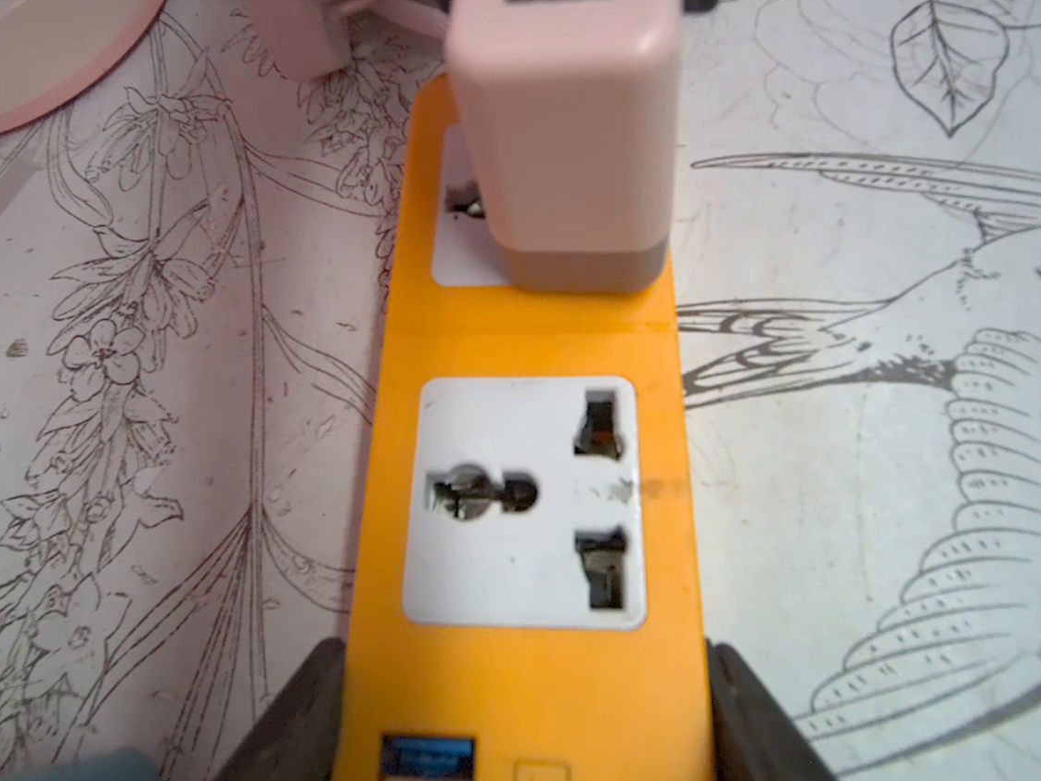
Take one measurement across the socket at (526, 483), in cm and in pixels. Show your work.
True span ≈ 4.7 cm
Edge pixels: (366, 483), (690, 483)
Apparent span = 690 - 366 = 324 px
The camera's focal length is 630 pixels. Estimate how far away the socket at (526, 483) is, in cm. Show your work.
Depth = focal length · true span / apparent span = 630 · 4.7 / 324 = 9.1 cm
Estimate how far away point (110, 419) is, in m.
0.145
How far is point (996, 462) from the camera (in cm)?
11.3
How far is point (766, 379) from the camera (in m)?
0.125
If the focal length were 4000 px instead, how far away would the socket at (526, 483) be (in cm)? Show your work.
Depth = focal length · true span / apparent span = 4000 · 4.7 / 324 = 58.0 cm
